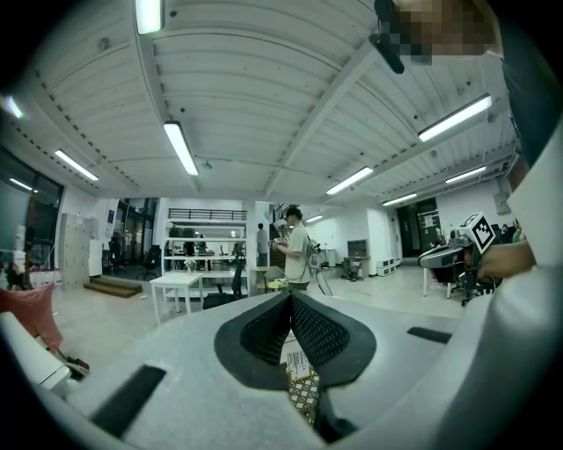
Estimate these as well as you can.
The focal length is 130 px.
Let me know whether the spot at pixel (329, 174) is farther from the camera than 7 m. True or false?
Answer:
false
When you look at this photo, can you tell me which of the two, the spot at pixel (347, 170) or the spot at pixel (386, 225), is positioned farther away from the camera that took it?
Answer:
the spot at pixel (386, 225)
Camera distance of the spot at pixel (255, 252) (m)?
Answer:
about 3.49 m
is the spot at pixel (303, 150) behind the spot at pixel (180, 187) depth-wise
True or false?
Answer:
false
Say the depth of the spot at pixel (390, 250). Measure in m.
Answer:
about 4.45 m
